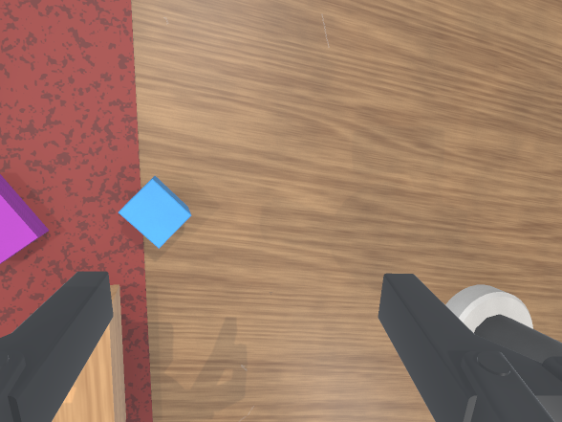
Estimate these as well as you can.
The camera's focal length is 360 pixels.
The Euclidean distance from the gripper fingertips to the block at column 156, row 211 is 0.133 m.
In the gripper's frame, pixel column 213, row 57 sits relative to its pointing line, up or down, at 0.068 m up.
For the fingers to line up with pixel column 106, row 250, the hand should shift 0.098 m left.
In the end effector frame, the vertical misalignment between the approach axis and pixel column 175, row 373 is 0.156 m down.
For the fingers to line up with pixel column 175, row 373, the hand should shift 0.056 m left.
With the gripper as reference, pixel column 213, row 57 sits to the left.
